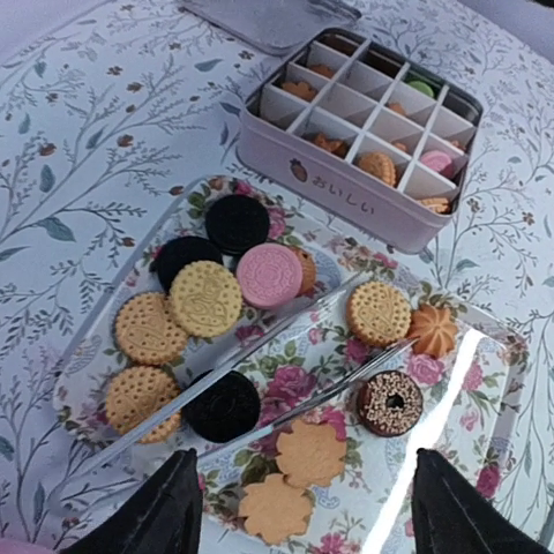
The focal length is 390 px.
How much reach is still needed along the approach axis to get level with the tray at pixel (464, 386)?
Answer:
14.7 cm ahead.
The pale pink divided box at pixel (349, 110) sideways from the fingers: how far?
Answer:
Approximately 3.6 cm to the right.
How far forward of the tool tip is the pale pink divided box at pixel (349, 110), along the tool axis?
Answer:
28.7 cm or so.
How much left-right adjustment before the fingers are lined up with the tray at pixel (464, 386)?
Answer:
Looks like 11.9 cm to the right.
